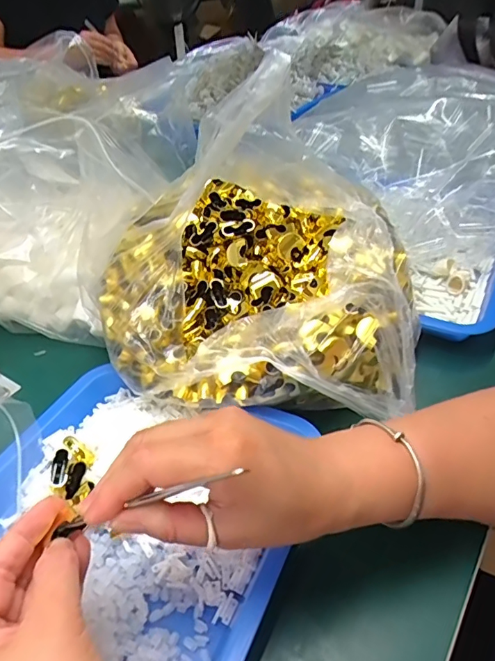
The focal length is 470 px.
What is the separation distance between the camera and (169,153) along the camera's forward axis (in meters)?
0.601

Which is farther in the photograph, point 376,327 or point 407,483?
point 376,327

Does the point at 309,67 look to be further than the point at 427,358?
Yes

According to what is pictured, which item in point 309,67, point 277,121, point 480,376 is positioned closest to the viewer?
point 277,121

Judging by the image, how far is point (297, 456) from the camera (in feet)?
0.818

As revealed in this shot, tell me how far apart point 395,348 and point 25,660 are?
0.987ft

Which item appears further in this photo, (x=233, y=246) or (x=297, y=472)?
(x=233, y=246)

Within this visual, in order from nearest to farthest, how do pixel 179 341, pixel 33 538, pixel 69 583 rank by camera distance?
pixel 69 583
pixel 33 538
pixel 179 341

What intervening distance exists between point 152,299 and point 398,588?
273mm

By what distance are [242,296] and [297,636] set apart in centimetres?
25.6

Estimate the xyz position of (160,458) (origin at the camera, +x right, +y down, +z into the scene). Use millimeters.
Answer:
(-40, 59, 220)

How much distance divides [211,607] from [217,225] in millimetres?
308

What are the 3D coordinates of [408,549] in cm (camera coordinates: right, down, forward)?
(10.5, 14.2, 30.8)

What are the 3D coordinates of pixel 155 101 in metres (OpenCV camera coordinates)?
(-0.114, -0.283, 0.586)

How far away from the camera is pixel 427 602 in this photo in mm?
293

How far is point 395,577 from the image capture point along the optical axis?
0.987ft

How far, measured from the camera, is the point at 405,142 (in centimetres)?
65.4

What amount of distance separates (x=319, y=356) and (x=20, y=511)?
244mm

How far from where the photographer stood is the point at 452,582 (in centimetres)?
29.9

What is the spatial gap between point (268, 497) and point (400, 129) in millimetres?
571

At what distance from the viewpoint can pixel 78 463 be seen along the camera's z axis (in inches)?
13.67

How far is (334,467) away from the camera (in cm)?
25.6

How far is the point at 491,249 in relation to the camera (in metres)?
0.539
